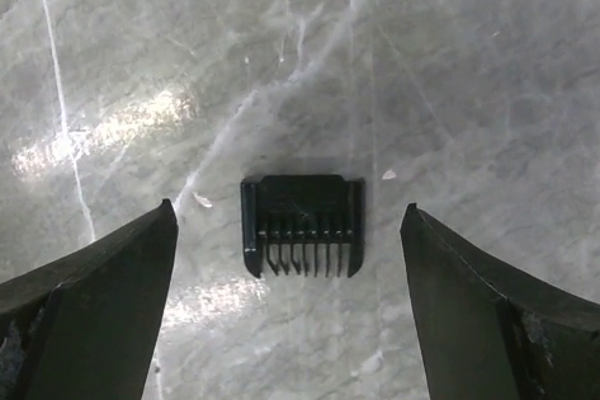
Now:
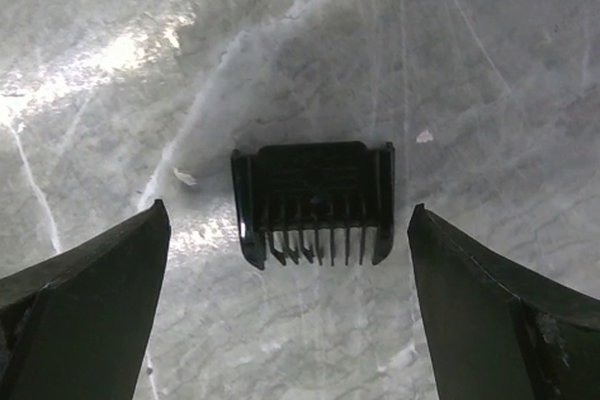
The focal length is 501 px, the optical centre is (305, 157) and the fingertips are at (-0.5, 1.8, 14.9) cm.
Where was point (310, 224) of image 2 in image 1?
[299, 239]
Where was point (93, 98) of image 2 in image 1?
[137, 135]
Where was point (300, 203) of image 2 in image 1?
[292, 221]
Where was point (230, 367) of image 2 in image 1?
[226, 368]
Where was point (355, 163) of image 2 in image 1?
[336, 191]
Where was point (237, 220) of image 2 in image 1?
[242, 234]
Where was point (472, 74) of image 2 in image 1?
[424, 128]
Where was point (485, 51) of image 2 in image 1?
[433, 112]
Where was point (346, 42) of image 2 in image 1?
[331, 101]
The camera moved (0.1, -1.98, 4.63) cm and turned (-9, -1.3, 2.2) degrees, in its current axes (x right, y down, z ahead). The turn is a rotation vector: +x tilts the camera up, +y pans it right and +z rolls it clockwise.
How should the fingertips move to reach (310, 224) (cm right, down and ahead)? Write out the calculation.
Match in image 1: (299, 239)
Lens distortion: small
With the camera's turn undone = (299, 239) rotated by (9, 1.3, -2.2) degrees = (312, 160)
Shift in y = 160 − 224 = -64 px
Pixels from centre = 160 − 157 = 3 px
Depth = (focal length × move down − pixels from centre × move ahead) ÷ shift = (501 × (-1.98) − 3 × 4.63) ÷ (-64) = (-991.98 − 13.89) ÷ (-64) = -1005.87 ÷ (-64) = 15.7 cm
Right of the camera = (x − centre x) × depth ÷ focal length = (310 − 305) × 15.7 ÷ 501 = 0.2 cm
Down from the camera = (y − centre y) × depth ÷ focal length = (224 − 157) × 15.7 ÷ 501 = 2.1 cm
From the fingertips = (right, down, depth) − fingertips = (0.2, 2.1, 15.7) − (-0.5, 1.8, 14.9) = (0.7, 0.3, 0.8) cm
If I closed now, would that point be between the fingertips? yes
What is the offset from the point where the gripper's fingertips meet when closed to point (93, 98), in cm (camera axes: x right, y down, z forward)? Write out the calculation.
Match in image 1: (137, 135)
Lens distortion: small
With the camera's turn undone = (137, 135) rotated by (9, 1.3, -2.2) degrees = (144, 62)
Shift in x = 144 − 93 = 51 px
Pixels from centre = 144 − 305 = -161 px
Depth = (focal length × move right − pixels from centre × move ahead) ÷ shift = (501 × 0.1 − (-161) × 4.63) ÷ 51 = (50.1 − (-745.43)) ÷ 51 = 795.53 ÷ 51 = 15.6 cm
Right of the camera = (x − centre x) × depth ÷ focal length = (93 − 305) × 15.6 ÷ 501 = -6.6 cm
Down from the camera = (y − centre y) × depth ÷ focal length = (98 − 157) × 15.6 ÷ 501 = -1.8 cm
From the fingertips = (right, down, depth) − fingertips = (-6.6, -1.8, 15.6) − (-0.5, 1.8, 14.9) = (-6.1, -3.6, 0.7) cm
If I closed now, would that point be between the fingertips? no
